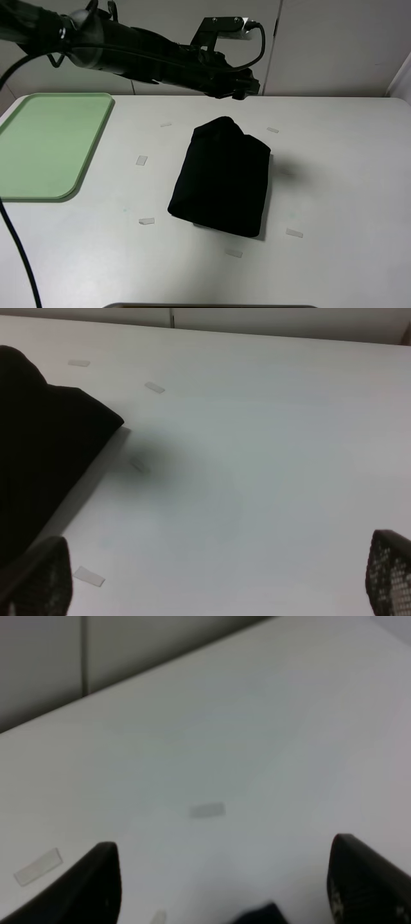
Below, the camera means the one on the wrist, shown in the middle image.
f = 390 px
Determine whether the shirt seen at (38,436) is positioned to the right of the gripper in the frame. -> No.
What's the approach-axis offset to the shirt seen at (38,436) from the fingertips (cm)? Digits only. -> 27.4
